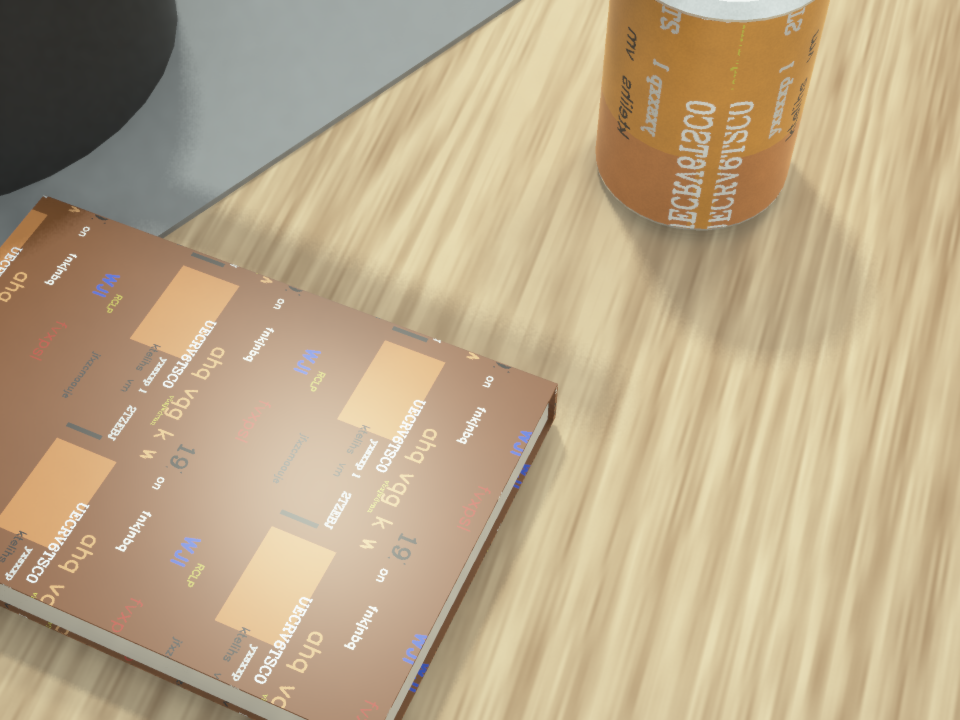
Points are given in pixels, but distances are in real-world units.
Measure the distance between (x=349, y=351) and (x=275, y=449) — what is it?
4.4cm

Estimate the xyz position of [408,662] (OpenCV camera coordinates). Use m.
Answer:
(-0.021, 0.088, 0.441)

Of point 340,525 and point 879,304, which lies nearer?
point 340,525

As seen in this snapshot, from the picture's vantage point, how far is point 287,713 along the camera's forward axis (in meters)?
0.439

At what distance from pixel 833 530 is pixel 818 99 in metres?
0.199

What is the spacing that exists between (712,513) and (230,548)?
15.7cm

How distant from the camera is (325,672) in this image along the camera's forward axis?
43.9 cm

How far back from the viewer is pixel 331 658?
0.441 meters

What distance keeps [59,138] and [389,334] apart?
0.160 metres

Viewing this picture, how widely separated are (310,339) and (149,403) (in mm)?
57

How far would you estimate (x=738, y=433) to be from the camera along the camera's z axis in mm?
516

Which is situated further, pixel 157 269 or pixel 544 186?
pixel 544 186

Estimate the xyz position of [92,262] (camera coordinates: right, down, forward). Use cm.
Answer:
(-13.5, -3.4, 52.8)

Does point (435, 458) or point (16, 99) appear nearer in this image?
point (435, 458)

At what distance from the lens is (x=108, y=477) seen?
0.477 m

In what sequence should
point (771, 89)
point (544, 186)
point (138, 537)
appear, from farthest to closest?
point (544, 186), point (771, 89), point (138, 537)

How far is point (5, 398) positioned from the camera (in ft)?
1.622

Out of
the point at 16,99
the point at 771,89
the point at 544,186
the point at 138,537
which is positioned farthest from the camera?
the point at 544,186

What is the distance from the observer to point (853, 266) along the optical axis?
55.9 cm

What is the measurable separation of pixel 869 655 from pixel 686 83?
194 millimetres

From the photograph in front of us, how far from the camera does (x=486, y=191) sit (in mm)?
580

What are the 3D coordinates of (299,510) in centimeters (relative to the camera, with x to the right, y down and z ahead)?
(-5.6, 4.7, 47.0)

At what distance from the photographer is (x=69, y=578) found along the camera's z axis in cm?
45.6
